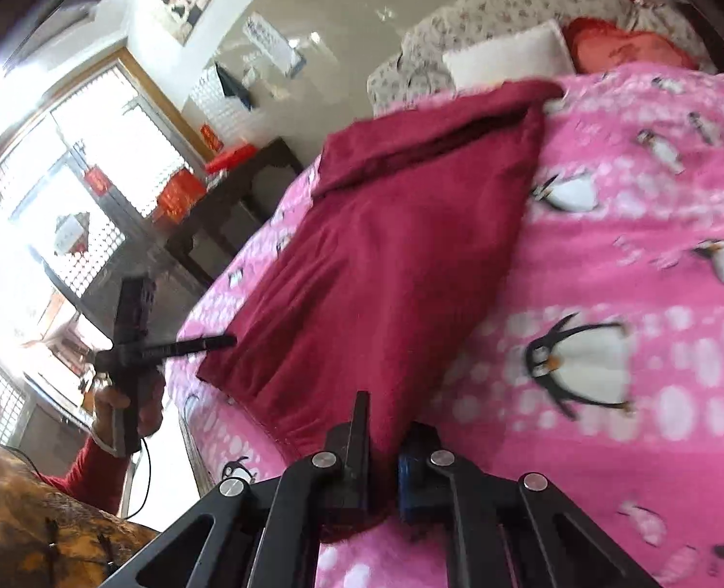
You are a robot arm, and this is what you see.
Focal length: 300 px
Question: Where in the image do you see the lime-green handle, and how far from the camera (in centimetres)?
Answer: I don't see the lime-green handle anywhere in the frame.

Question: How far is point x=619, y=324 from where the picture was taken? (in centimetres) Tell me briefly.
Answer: The distance from the camera to point x=619, y=324 is 9.0 cm.

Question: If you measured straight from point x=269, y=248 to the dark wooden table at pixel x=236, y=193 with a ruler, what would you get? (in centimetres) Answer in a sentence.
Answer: In the real scene, point x=269, y=248 and the dark wooden table at pixel x=236, y=193 are separated by 139.3 cm, point to point.

